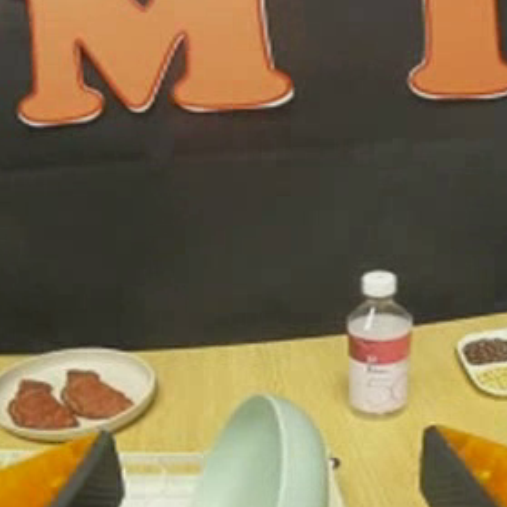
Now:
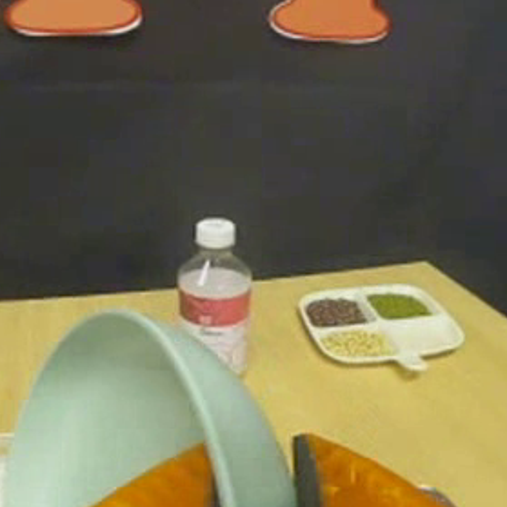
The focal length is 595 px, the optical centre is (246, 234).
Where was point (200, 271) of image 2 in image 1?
[366, 317]
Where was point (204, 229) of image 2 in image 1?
[368, 281]
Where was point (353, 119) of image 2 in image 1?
[498, 167]
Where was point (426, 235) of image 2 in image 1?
out of view
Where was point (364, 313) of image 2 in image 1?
out of view
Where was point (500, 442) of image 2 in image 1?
out of view
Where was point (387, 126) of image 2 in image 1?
out of view
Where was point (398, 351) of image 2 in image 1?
out of view
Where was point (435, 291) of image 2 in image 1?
out of view
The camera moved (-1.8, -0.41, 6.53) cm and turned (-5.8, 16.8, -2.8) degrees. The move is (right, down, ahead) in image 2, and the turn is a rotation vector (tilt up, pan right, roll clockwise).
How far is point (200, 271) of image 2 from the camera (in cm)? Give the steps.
Same point in image 1: (366, 317)
Lens distortion: too large to triangulate
Estimated depth ≈ 46.1 cm
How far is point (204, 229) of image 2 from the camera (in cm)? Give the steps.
Same point in image 1: (368, 281)
Lens distortion: too large to triangulate
Estimated depth ≈ 44.7 cm
